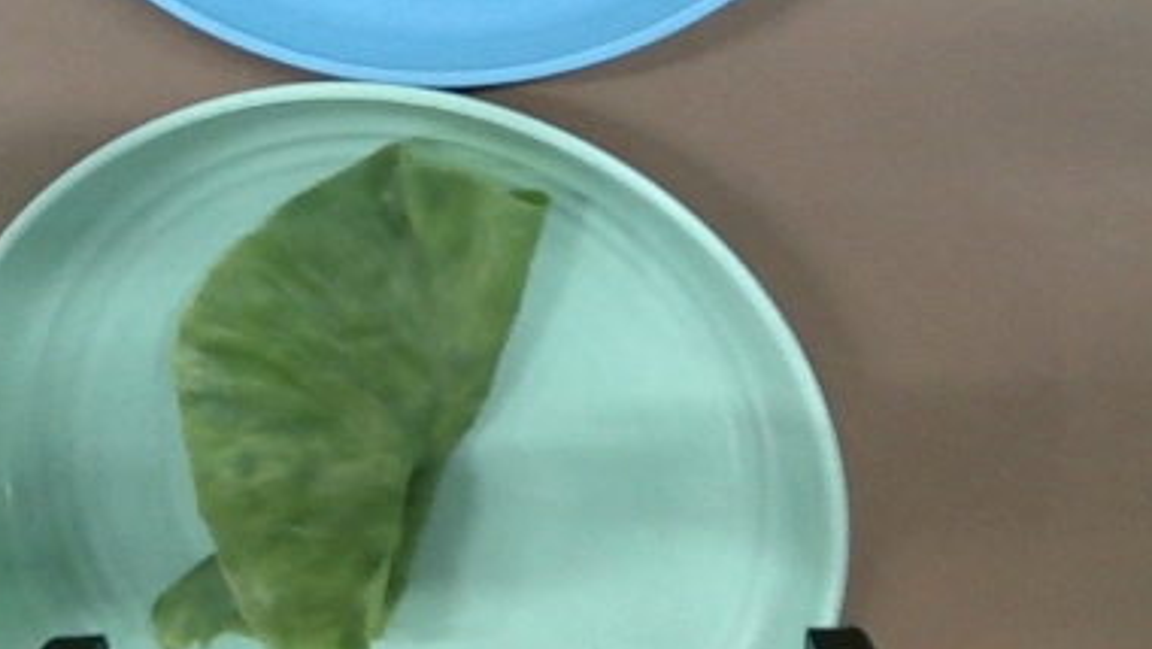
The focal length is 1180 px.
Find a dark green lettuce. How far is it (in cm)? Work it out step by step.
Pixel: (350, 398)
Edges: (174, 355), (451, 454)
Span in pixels = sqrt((451 - 174)^2 + (454 - 355)^2) = 294 px
Physical span: about 6.2 cm
Distance from the camera = focal length * physical span / span in pixels = 1180 * 6.2 / 294 = 24.9 cm
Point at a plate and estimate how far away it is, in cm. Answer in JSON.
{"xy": [629, 520], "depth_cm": 26.1}
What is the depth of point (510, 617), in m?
0.27
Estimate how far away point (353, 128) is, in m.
0.23
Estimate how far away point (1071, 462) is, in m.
0.26
